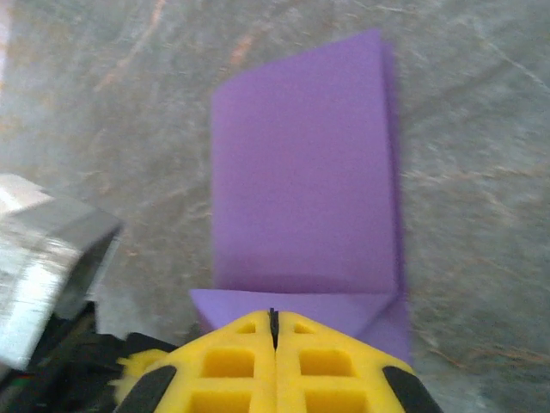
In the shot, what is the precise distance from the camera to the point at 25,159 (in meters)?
0.406

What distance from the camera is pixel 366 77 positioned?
138 mm

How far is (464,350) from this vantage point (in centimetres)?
10.4

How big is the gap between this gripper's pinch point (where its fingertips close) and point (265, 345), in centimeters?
2.2

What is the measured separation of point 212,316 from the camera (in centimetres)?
16.7

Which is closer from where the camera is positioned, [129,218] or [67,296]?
[67,296]

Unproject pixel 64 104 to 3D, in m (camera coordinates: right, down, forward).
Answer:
(-0.226, -0.104, 0.350)

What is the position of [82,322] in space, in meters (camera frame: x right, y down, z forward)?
(-0.094, 0.057, 0.160)

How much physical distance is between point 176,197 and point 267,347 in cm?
15.2

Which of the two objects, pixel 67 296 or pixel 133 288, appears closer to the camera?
pixel 67 296

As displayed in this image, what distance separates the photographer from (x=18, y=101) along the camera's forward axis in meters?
0.463

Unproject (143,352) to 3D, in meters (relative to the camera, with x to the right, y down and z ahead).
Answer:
(-0.059, 0.065, 0.145)

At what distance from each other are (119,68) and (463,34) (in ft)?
0.861

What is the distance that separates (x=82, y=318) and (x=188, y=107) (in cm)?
13.2

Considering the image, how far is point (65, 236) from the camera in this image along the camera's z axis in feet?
0.326

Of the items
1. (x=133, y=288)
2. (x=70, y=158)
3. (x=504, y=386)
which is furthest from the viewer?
(x=70, y=158)

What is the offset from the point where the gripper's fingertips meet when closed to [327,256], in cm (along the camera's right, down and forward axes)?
(2.0, -1.3, 4.5)

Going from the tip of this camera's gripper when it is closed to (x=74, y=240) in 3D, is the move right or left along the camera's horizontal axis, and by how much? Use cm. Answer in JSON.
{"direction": "left", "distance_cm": 6.2}

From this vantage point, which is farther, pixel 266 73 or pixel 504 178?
pixel 266 73

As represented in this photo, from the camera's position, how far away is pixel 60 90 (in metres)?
0.364

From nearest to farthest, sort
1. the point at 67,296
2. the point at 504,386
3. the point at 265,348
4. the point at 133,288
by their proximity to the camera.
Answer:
the point at 265,348 < the point at 504,386 < the point at 67,296 < the point at 133,288

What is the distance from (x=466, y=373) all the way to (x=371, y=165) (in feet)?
0.251

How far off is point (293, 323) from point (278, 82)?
12.3cm

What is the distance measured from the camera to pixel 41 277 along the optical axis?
0.097 m

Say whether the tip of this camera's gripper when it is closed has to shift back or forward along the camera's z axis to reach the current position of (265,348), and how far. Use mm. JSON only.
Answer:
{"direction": "back", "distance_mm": 23}

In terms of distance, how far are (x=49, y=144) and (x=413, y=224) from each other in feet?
1.280

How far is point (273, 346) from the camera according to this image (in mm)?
72
